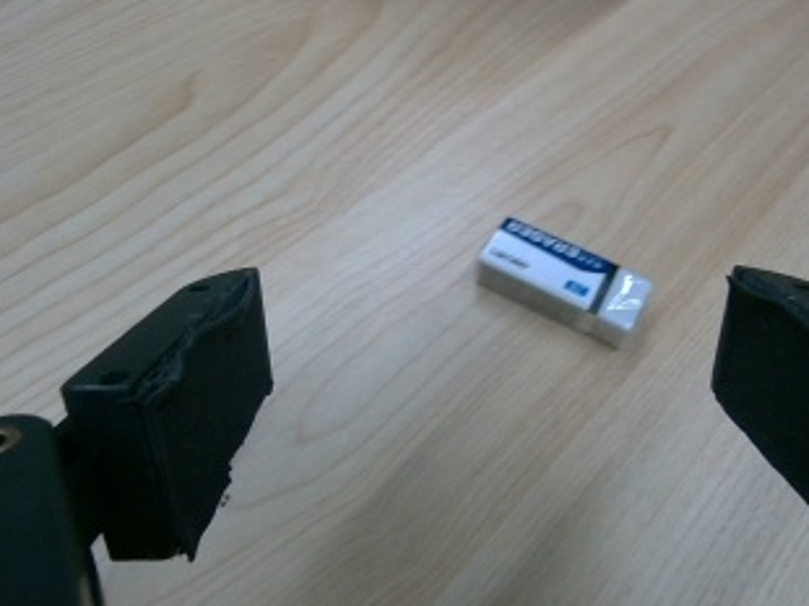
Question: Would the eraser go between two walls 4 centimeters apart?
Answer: Yes.

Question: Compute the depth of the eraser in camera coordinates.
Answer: 14.4 centimeters.

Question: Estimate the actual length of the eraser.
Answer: 4.2 centimeters.

